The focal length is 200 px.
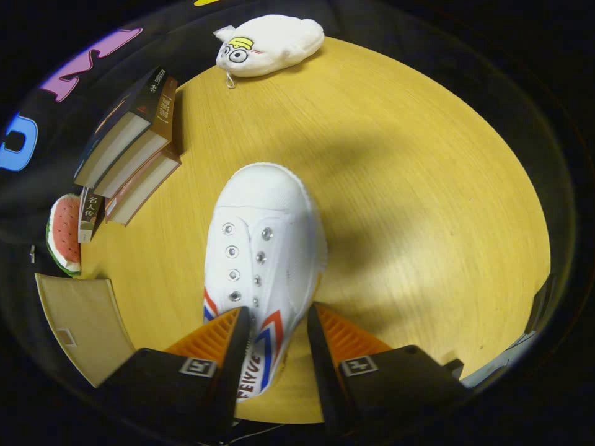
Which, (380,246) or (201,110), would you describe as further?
(201,110)

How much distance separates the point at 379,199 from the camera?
0.160 meters

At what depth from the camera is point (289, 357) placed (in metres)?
0.154

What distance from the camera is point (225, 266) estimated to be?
0.421 feet

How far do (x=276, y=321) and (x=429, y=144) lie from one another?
0.718ft

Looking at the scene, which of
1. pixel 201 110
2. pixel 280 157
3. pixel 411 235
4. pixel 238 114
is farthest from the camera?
pixel 201 110

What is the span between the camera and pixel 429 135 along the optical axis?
0.509ft

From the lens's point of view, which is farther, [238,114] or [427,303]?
[238,114]

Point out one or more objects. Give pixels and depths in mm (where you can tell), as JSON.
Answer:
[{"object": "watermelon-slice toy", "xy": [65, 235]}, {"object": "fluffy white plush toy", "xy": [268, 44]}, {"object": "white shoe", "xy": [262, 248], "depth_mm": 123}, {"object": "tan flat panel", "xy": [80, 322]}]

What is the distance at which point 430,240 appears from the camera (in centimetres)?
14.0

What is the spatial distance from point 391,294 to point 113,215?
0.393m

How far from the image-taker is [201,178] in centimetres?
22.4

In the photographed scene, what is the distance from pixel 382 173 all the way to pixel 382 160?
0.053 feet

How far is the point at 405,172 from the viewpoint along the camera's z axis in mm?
157

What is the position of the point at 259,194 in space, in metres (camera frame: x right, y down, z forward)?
(-0.026, -0.022, 0.135)

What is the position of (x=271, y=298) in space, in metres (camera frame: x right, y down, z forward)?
(-0.015, 0.053, 0.115)

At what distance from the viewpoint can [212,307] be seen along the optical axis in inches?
4.91

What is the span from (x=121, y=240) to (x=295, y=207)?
1.137 ft
